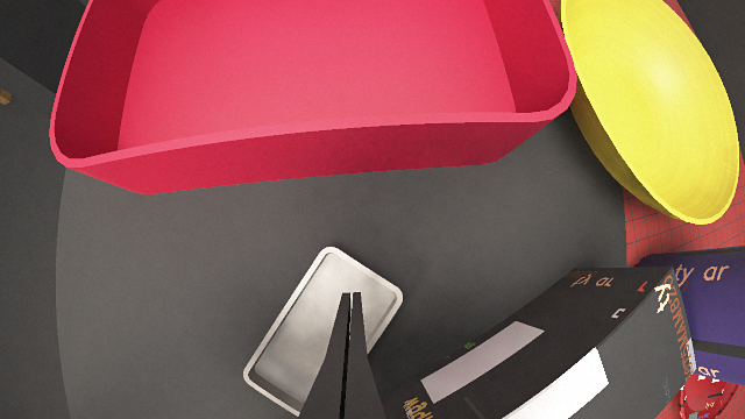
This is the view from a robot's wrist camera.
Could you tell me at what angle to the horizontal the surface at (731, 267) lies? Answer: 90 deg.
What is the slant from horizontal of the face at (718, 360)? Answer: 90 deg.
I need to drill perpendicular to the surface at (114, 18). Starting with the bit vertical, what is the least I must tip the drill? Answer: 90 deg.
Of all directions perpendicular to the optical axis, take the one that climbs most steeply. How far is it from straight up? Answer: 81 deg.
